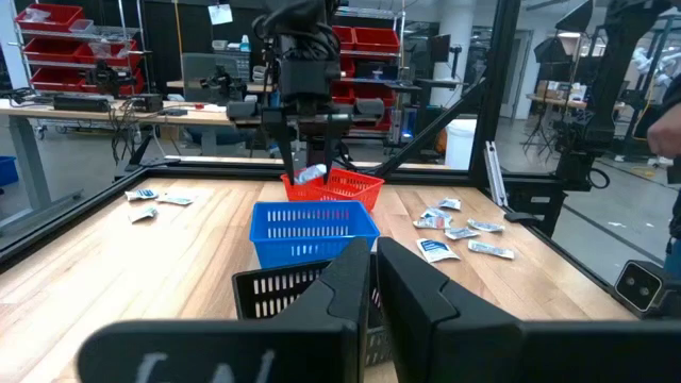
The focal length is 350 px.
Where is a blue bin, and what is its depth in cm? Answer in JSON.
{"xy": [7, 169], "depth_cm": 217.6}
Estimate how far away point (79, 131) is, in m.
3.584
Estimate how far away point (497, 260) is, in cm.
48.4
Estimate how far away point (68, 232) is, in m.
0.507
